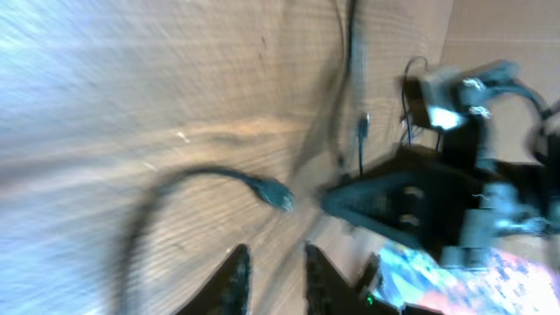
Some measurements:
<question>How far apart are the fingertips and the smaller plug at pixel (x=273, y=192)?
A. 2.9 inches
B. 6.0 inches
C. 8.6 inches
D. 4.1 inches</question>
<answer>D</answer>
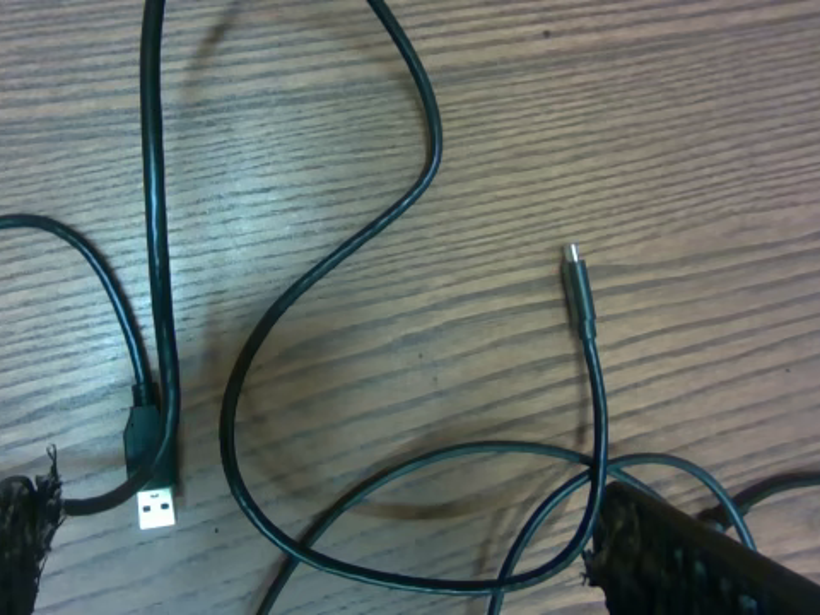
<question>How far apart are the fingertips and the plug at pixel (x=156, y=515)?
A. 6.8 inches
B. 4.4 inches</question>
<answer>B</answer>
